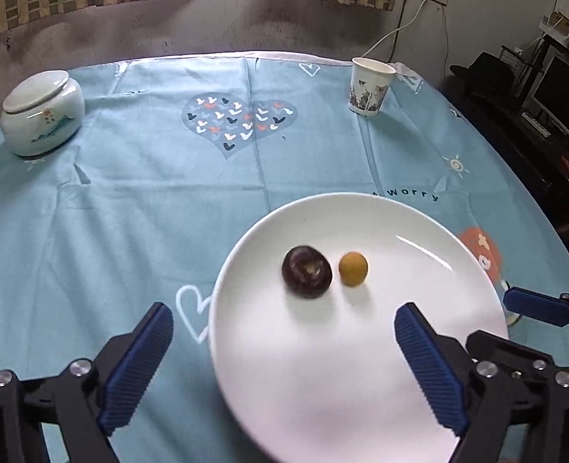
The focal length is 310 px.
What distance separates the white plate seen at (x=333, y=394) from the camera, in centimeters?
20.2 centimeters.
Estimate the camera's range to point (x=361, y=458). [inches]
Its depth is about 6.6 inches.
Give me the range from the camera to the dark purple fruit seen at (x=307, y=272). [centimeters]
Its depth is about 23.7 centimeters.
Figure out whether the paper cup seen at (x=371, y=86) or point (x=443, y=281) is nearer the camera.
It looks like point (x=443, y=281) is nearer.
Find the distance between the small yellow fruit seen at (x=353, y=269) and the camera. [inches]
9.8 inches.
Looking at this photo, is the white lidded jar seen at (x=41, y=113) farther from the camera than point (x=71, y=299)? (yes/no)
Yes.
